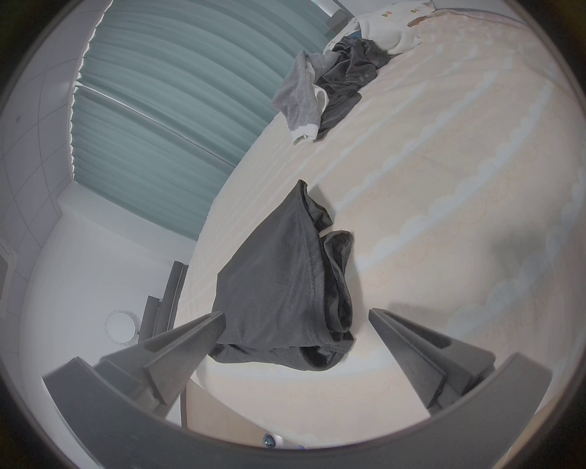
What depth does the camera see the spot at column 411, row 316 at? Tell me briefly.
Depth: 0.087 m.
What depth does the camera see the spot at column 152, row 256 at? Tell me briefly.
Depth: 2.002 m.
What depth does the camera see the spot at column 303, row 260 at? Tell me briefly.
Depth: 0.146 m.
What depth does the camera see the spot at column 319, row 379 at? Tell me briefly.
Depth: 0.112 m.
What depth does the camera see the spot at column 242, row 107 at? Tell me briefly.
Depth: 1.174 m.
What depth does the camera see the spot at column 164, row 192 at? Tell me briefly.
Depth: 1.728 m.
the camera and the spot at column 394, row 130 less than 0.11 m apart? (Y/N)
N
